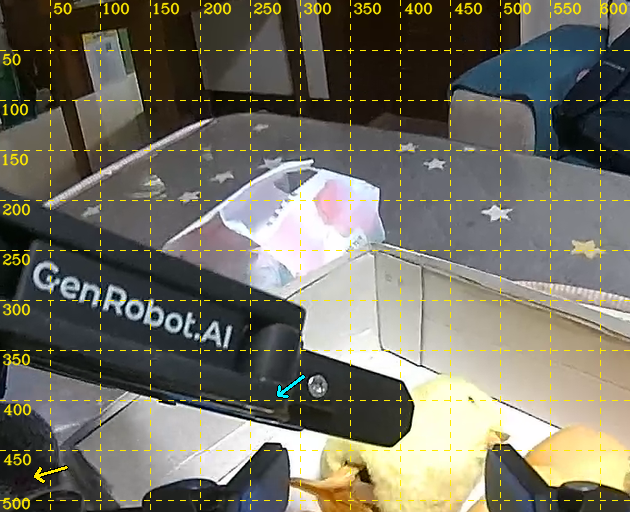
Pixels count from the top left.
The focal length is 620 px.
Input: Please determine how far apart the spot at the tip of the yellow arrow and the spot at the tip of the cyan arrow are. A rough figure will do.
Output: The spot at the tip of the cyan arrow lies at a distance from the spot at the tip of the yellow arrow of about 6 cm.
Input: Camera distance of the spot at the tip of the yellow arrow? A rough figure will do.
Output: Measured from the camera, the spot at the tip of the yellow arrow is 12 cm away.
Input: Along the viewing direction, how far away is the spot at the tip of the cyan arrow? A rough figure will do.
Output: Seen from the camera, the spot at the tip of the cyan arrow lies at a depth of 10 cm.
